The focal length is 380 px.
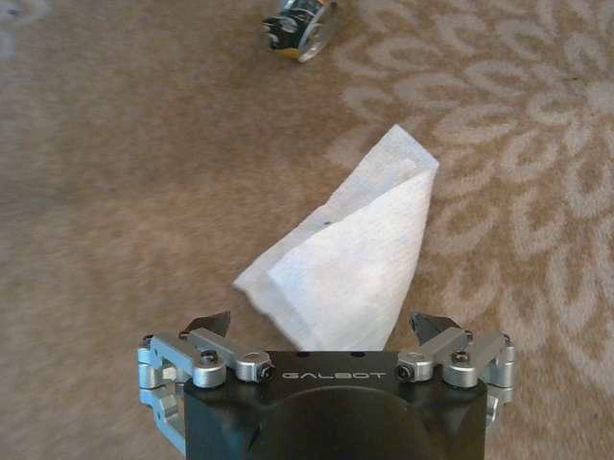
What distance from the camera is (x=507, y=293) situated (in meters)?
0.245

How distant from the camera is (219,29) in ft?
1.131

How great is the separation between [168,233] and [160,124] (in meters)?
0.100

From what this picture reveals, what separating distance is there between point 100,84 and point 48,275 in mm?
174

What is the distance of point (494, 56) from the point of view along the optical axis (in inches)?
12.28

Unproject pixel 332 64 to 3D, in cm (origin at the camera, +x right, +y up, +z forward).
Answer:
(2.5, 14.6, 32.1)

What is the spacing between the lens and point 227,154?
29.9 centimetres

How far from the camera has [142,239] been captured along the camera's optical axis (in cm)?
27.9

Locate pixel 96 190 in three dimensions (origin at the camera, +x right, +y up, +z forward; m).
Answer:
(-0.164, 0.036, 0.297)

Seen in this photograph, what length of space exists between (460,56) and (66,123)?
340 mm

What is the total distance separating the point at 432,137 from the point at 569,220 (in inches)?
4.40

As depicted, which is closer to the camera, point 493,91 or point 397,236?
point 397,236

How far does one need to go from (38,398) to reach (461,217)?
0.313m

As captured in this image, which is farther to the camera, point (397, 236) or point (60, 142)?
point (60, 142)

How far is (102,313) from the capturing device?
0.863 feet

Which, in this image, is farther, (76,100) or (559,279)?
(76,100)

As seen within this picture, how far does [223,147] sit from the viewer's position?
302 millimetres

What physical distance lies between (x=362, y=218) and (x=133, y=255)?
6.58 inches

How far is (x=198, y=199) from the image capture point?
287mm

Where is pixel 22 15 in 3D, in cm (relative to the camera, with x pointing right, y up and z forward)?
(-27.9, 21.9, 37.0)

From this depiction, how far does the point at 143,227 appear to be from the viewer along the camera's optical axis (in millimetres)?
282
